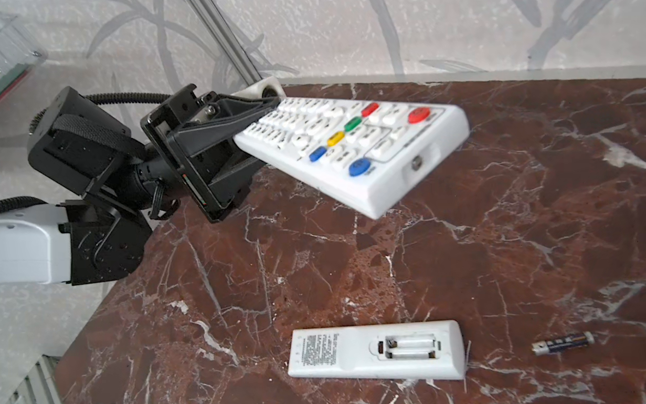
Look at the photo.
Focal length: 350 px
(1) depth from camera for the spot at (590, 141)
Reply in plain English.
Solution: It's about 408 mm away.
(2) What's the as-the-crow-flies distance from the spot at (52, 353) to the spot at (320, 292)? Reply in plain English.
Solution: Straight line: 619 mm.
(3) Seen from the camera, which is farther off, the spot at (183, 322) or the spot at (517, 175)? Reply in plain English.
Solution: The spot at (183, 322) is the more distant one.
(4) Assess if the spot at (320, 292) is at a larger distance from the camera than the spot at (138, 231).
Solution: yes
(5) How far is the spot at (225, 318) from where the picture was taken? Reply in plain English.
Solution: It's about 492 mm away.
